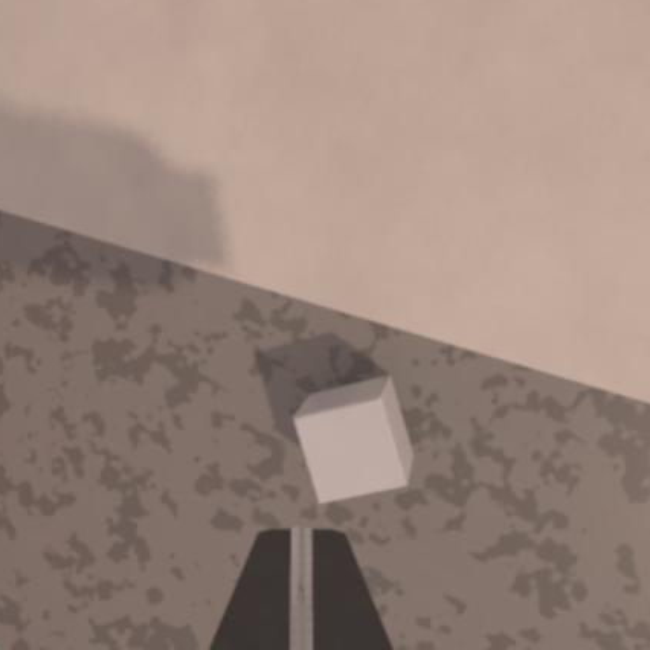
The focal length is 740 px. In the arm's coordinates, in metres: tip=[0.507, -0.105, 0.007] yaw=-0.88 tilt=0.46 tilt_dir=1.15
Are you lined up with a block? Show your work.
Block: at (354, 440)
Spot straight below the gripper: (359, 418)
Gap right in the image ≈ -0.002 m
Gap up in the image ≈ -0.005 m
Image right, in the arm's axes = (cos(yaw), sin(yaw)) = (cos(-0.88), sin(-0.88)) = (0.637, -0.771)
Image up, in the arm's axes = (-sin(yaw), cos(yaw)) = (0.771, 0.637)
Move = gap right × image right + gap up × image up = -0.002 × (0.637, -0.771) + (-0.005) × (0.771, 0.637) = (-0.005, -0.002) m
New position = tip + move = (0.507, -0.105) + (-0.005, -0.002) = (0.502, -0.107) m
Distance to move = √((-0.005)² + (-0.002)²) = 0.005 m
Lined up (within 0.02 m)? 0.005 < 0.02, so yes
